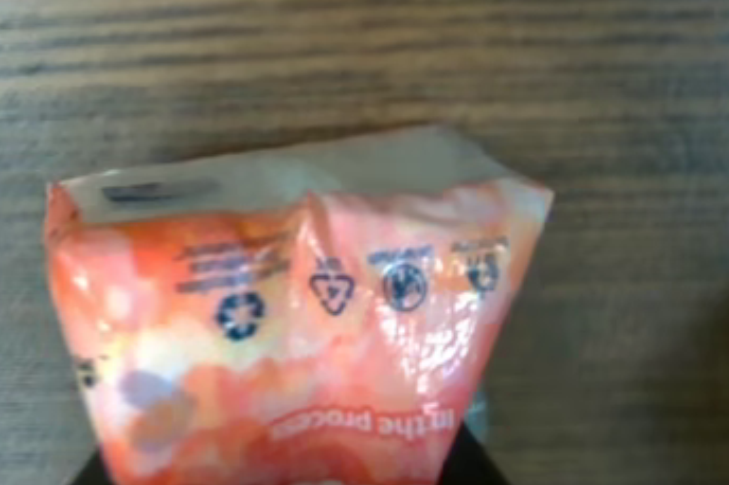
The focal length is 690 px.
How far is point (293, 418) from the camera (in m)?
0.069
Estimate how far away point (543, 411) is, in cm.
10.7
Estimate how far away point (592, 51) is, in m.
0.093
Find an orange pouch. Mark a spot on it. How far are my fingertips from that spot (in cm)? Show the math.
Where the fingertips would meet: pixel (302, 441), depth ≈ 9.5 cm
Orange pouch: pixel (287, 280), depth ≈ 6.7 cm
Ahead = object depth - fingertip depth = 6.7 - 9.5 = -2.8 cm
Right of the fingertips ≈ -0.1 cm
Down from the fingertips ≈ -2.6 cm
Distance = √(ahead² + right² + down²) = √((-2.8)² + (-0.1)² + (-2.6)²) = 3.8 cm
